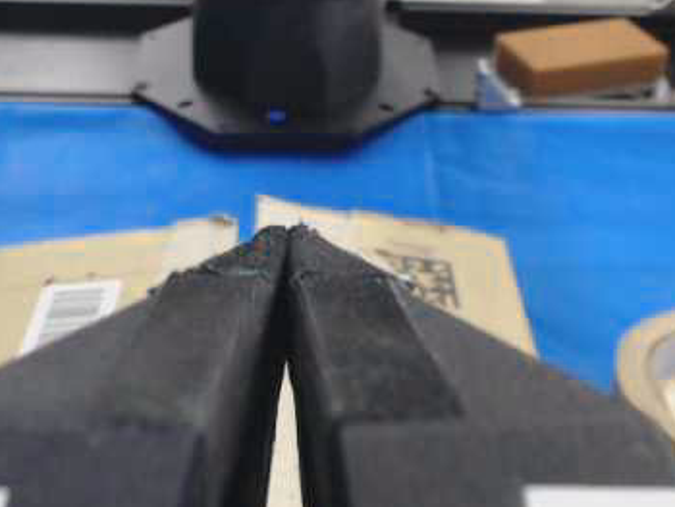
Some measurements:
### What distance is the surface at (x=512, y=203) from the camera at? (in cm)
roughly 73.1 cm

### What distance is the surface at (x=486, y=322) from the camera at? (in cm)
roughly 45.2 cm

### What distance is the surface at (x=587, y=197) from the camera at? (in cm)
roughly 73.9 cm

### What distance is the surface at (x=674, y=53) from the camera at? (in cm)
roughly 93.4 cm

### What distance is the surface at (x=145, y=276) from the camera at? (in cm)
roughly 46.7 cm

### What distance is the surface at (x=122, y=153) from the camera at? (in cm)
roughly 75.8 cm

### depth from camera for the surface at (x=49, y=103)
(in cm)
roughly 81.3 cm

